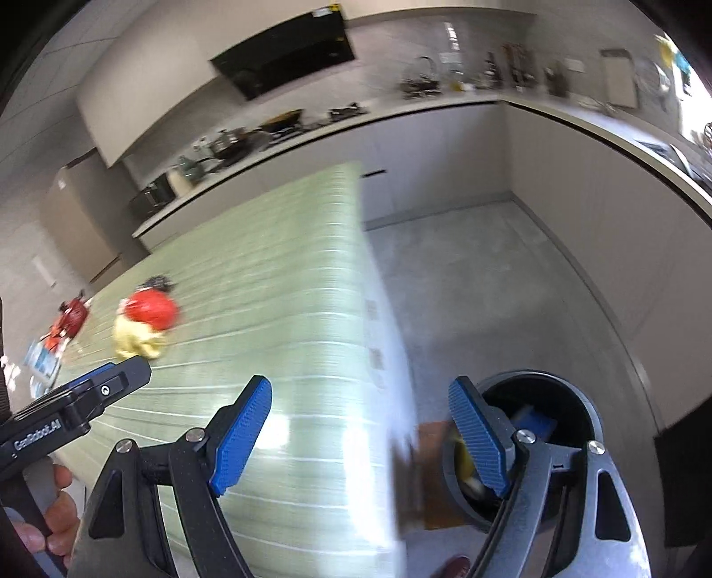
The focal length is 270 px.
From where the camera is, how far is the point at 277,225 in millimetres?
433

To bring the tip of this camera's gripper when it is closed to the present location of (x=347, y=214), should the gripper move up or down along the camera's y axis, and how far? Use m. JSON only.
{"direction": "up", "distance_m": 0.178}

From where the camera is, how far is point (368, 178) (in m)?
1.62

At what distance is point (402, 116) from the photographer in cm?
129.6

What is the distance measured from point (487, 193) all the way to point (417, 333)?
3.919ft

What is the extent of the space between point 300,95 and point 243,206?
165.3 centimetres

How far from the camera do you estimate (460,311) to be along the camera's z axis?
1.26 m

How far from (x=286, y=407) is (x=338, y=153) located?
1622mm

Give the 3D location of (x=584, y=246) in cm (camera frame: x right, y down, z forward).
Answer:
(110.8, -29.6, 97.8)

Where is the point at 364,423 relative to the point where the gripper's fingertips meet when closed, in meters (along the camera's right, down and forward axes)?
(0.004, 0.052, 0.065)

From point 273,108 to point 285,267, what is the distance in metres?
2.02

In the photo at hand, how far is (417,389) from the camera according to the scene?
3.535 ft

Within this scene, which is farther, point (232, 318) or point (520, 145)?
point (520, 145)

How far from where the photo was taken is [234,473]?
6.7 centimetres

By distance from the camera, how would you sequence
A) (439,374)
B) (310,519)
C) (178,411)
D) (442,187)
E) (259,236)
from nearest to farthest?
(310,519) → (178,411) → (259,236) → (439,374) → (442,187)

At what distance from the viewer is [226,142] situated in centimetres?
154.7

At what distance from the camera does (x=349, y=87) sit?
5.027 ft

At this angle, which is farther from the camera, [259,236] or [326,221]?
[259,236]

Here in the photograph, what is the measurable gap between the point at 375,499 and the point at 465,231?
5.714 feet

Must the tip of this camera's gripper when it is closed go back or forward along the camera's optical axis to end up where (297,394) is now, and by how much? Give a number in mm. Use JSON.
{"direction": "forward", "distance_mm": 78}

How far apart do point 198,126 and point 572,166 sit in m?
2.58

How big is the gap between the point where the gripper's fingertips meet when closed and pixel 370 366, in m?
0.11

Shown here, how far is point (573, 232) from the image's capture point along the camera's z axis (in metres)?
1.05

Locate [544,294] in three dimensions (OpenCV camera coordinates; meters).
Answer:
(0.937, -0.060, 1.148)

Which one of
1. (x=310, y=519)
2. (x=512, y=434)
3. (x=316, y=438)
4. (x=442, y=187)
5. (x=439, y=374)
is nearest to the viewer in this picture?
(x=512, y=434)

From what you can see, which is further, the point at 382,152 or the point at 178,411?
the point at 382,152

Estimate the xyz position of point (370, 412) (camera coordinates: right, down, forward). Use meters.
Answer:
(0.010, 0.084, 0.206)
